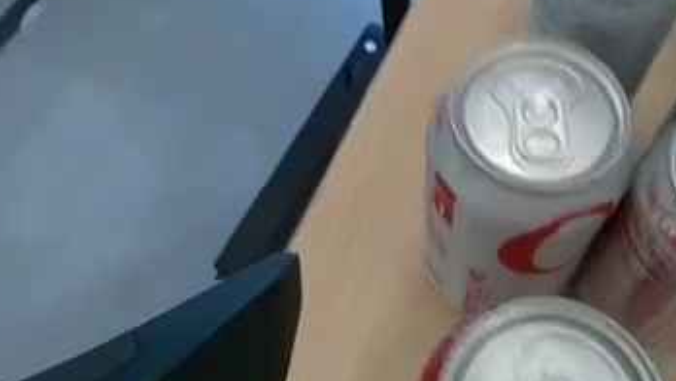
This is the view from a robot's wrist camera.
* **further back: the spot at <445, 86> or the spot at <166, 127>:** the spot at <166, 127>
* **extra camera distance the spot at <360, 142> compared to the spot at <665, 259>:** 16 centimetres
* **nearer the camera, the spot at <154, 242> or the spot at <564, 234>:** the spot at <564, 234>
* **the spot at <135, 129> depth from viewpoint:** 154 centimetres
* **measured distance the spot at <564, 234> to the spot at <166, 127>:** 144 centimetres
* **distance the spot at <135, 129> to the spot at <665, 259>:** 149 centimetres
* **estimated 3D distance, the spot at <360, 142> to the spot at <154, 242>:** 115 centimetres
